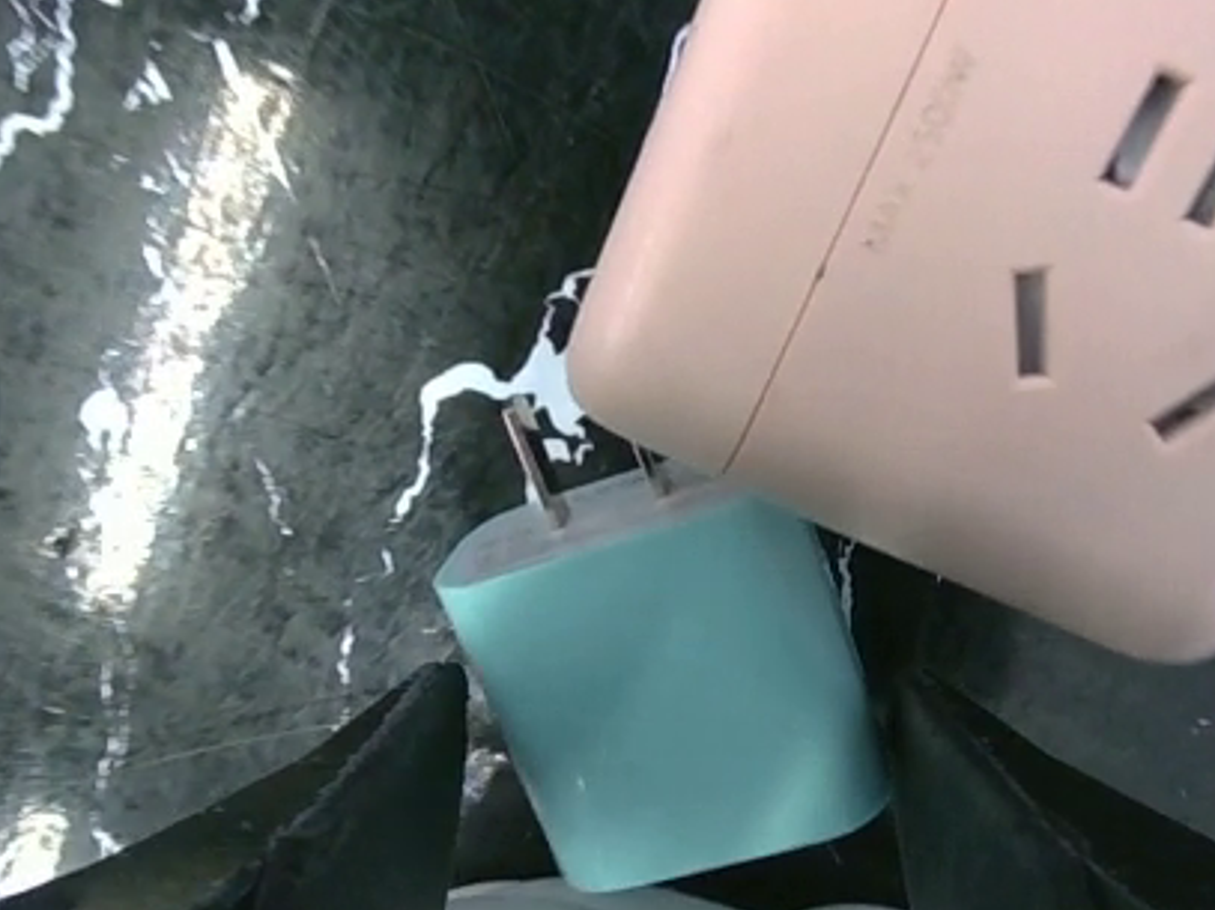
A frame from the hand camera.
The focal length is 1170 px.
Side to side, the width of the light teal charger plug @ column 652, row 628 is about 0.040 m.
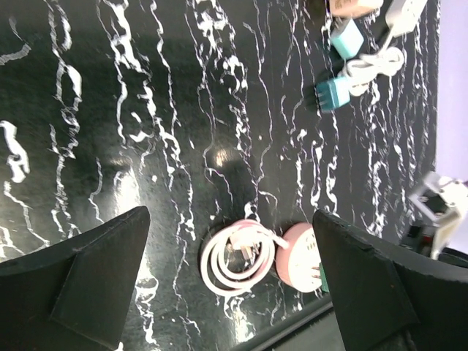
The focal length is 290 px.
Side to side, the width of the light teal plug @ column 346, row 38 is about 0.045 m.
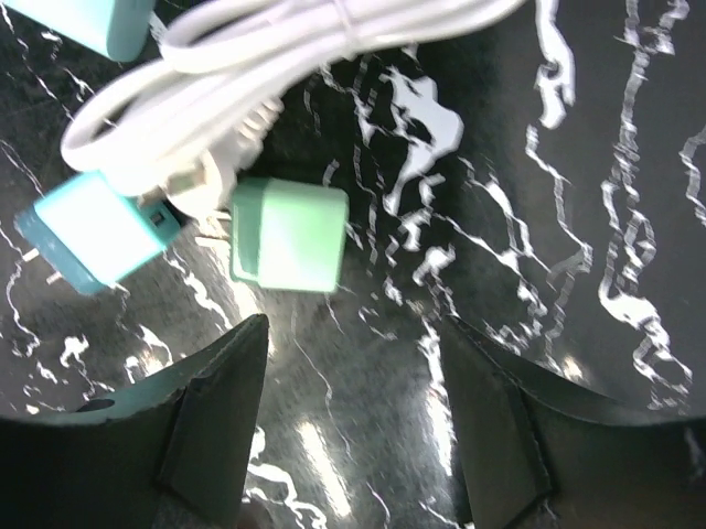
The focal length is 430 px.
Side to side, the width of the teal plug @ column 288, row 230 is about 0.044 m.
